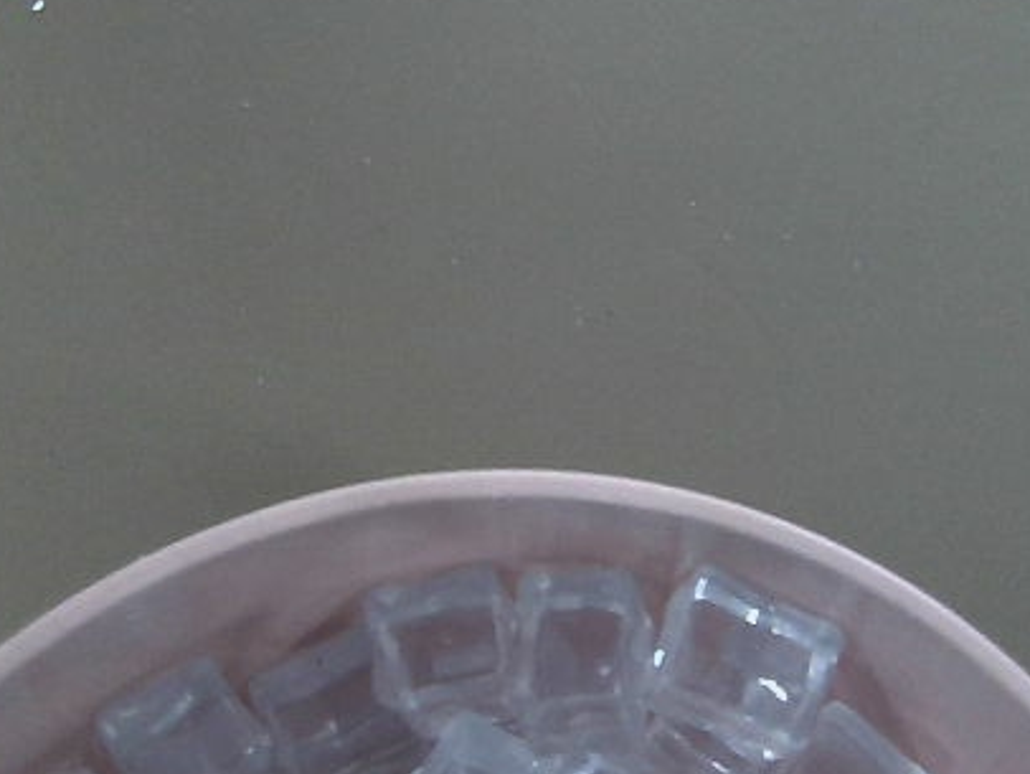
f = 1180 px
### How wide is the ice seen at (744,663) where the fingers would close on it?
The ice seen at (744,663) is roughly 26 millimetres across.

